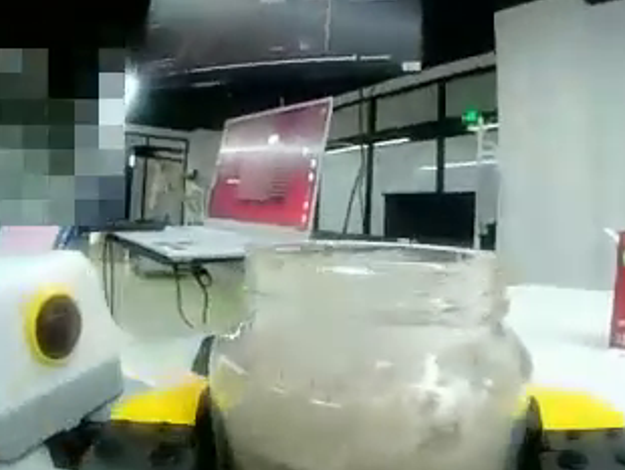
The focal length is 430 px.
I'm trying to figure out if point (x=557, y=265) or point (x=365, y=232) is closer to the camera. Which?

Point (x=557, y=265).

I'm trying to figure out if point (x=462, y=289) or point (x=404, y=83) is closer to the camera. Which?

Point (x=462, y=289).

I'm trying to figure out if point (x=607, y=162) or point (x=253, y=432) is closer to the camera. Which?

Point (x=253, y=432).

